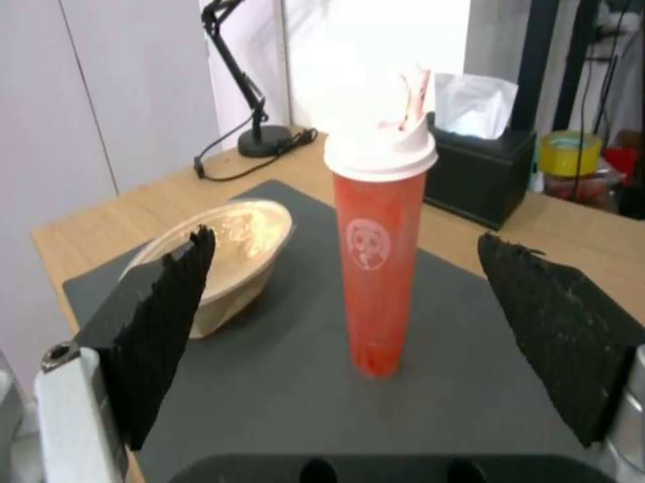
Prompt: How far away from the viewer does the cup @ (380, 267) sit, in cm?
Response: 27.3

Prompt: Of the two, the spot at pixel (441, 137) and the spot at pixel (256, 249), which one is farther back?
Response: spot at pixel (441, 137)

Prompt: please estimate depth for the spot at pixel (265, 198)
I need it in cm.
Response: 65.5

